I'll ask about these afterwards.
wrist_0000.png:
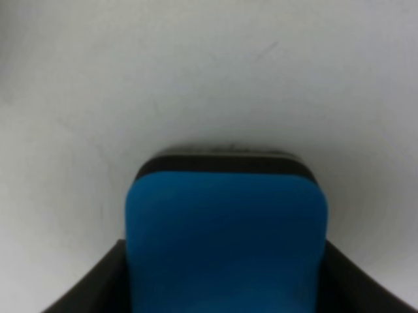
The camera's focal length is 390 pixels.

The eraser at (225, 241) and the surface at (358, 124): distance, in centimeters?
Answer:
4.9 centimetres
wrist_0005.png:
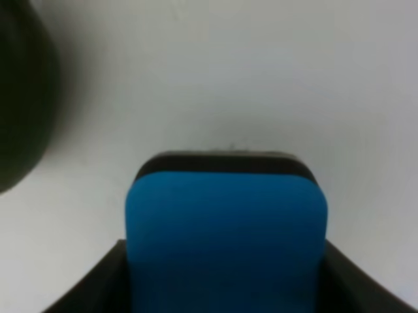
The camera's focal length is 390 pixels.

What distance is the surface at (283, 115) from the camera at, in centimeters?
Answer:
17.5 centimetres
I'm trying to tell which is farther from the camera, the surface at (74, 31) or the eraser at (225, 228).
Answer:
The surface at (74, 31)
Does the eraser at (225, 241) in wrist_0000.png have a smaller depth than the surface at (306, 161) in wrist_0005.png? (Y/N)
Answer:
Y
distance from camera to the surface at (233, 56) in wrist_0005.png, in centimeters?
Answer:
17.0 centimetres
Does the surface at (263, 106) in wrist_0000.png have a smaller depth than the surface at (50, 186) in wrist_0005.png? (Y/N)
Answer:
Y
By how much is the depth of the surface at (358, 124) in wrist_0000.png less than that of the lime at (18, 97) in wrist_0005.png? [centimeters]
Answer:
2.1 centimetres
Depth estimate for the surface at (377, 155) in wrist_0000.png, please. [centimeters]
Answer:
11.3 centimetres
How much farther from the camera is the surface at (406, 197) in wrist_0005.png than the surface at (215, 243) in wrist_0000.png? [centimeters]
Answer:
8.2 centimetres
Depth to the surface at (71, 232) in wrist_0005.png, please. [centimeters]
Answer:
18.1 centimetres
